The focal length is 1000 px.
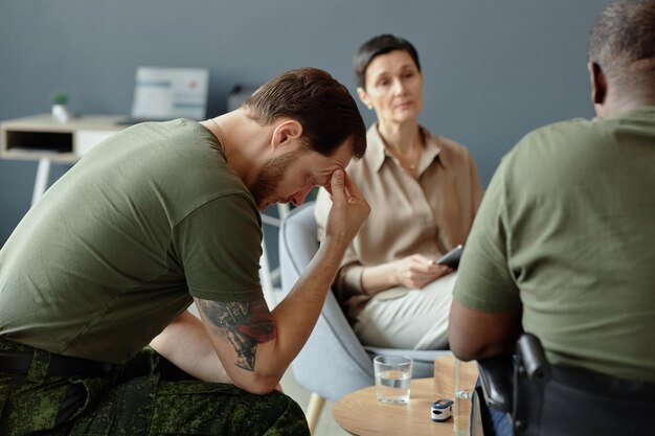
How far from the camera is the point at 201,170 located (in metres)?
1.63

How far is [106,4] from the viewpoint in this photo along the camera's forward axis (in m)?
4.39

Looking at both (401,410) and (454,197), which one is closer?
(401,410)

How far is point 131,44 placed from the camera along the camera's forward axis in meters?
4.39

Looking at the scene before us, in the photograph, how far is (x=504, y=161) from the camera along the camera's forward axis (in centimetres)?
134

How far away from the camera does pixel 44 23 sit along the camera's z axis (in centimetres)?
445

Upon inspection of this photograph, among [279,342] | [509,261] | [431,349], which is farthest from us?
[431,349]

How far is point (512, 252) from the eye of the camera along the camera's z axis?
4.44ft

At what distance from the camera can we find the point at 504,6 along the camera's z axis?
4.01m

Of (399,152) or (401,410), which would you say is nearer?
(401,410)

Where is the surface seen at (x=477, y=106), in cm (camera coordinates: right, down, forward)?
(61, -46, 411)

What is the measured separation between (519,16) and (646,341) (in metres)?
2.89

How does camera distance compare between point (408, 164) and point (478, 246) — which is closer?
point (478, 246)

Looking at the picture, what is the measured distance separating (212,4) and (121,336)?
2.78 m

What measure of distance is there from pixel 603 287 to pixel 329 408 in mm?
1997

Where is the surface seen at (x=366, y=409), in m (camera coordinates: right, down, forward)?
(0.08, 0.39, 2.04)

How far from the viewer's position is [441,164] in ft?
9.54

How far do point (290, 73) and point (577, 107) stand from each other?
8.10 feet

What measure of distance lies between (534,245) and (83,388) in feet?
2.64

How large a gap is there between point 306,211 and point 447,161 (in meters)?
0.44

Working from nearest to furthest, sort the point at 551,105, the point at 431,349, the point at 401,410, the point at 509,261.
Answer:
1. the point at 509,261
2. the point at 401,410
3. the point at 431,349
4. the point at 551,105

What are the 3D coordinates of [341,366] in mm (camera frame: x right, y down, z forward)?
(36, 381, 2572)

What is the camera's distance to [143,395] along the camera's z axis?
1706 millimetres
